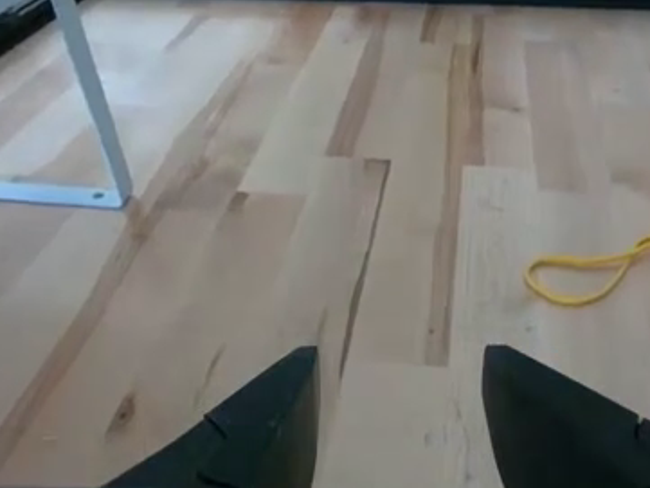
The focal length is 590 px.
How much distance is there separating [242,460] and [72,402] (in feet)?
0.676

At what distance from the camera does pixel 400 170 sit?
0.354 metres

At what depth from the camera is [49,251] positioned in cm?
31.6

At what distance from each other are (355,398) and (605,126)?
26.5 cm

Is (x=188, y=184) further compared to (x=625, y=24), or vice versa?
(x=625, y=24)

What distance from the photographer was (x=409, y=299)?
10.71 inches

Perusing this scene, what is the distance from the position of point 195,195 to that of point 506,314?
190 millimetres

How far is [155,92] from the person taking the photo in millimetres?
453

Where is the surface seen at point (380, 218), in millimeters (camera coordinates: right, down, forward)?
(31, -14, 320)

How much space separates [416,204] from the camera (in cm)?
32.8

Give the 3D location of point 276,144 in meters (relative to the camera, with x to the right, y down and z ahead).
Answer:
(-0.031, -0.064, 0.385)

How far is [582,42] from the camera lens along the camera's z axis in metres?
0.480

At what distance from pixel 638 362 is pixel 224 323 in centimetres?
18.1

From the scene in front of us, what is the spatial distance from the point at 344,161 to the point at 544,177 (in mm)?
120

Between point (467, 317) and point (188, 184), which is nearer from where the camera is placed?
point (467, 317)

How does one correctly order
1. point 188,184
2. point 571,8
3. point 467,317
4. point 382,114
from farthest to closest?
point 571,8, point 382,114, point 188,184, point 467,317

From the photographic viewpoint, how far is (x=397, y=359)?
24.7 centimetres

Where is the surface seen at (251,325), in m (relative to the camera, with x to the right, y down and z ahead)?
(-0.033, 0.037, 0.267)

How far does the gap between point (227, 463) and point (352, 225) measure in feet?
0.843

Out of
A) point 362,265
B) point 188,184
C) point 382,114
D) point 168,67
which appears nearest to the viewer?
point 362,265

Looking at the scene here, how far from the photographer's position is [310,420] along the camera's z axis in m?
0.091

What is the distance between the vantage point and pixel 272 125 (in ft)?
1.332

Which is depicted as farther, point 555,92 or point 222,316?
point 555,92
